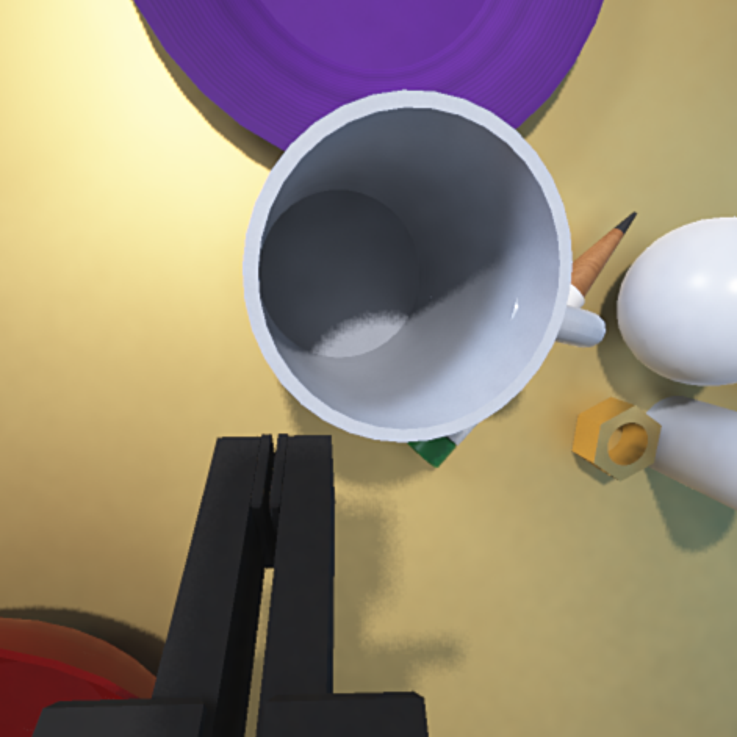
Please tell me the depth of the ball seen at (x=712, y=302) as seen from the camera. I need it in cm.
About 18.1 cm
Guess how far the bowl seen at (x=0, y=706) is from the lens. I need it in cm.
About 20.8 cm
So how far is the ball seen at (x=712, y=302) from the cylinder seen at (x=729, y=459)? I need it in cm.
About 6.9 cm
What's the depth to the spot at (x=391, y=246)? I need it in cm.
About 20.8 cm
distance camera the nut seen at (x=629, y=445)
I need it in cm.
About 24.6 cm
